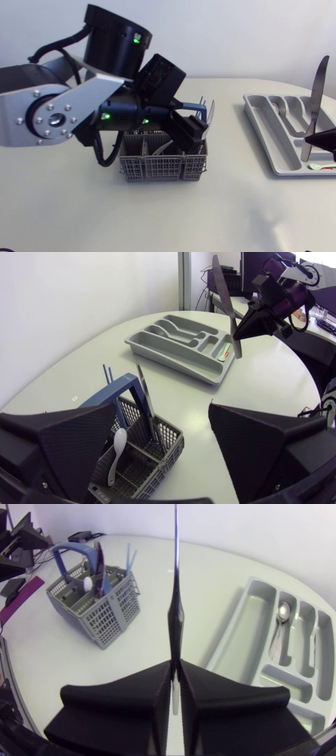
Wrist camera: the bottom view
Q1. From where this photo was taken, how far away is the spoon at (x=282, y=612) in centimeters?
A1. 33.7

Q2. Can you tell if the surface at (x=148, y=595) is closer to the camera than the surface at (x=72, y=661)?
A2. No.

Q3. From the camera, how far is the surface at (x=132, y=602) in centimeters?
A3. 36.2

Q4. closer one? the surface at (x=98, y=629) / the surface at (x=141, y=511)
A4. surface at (x=98, y=629)

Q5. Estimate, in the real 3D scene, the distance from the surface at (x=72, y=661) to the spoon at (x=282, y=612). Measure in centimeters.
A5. 54.0

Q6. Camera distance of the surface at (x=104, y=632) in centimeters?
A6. 32.1

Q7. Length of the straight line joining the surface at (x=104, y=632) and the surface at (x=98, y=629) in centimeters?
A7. 2.6

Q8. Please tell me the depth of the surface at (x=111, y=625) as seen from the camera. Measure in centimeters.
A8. 33.1

